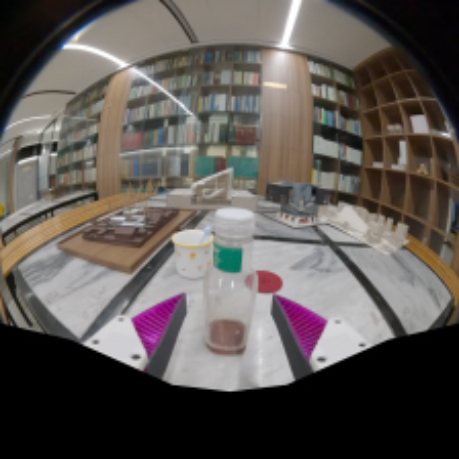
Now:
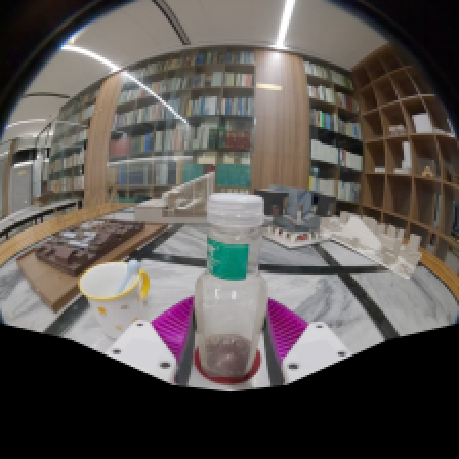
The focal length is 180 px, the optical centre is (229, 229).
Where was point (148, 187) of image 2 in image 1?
[161, 178]
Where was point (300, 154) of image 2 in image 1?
[303, 149]
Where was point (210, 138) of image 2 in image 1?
[220, 133]
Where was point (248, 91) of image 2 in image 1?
[256, 89]
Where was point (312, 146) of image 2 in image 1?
[315, 141]
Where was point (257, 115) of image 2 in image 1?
[263, 112]
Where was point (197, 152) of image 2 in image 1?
[208, 146]
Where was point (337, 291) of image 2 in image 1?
[327, 254]
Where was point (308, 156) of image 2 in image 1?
[311, 151]
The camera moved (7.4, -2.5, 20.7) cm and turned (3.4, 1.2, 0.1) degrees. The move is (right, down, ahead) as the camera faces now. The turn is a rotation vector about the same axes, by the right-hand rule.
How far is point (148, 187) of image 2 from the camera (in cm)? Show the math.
Same point in image 1: (161, 178)
Lens distortion: too large to triangulate
Estimated depth ≈ 239.1 cm
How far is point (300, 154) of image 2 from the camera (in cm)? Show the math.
Same point in image 1: (303, 149)
Lens distortion: too large to triangulate
Estimated depth ≈ 201.6 cm
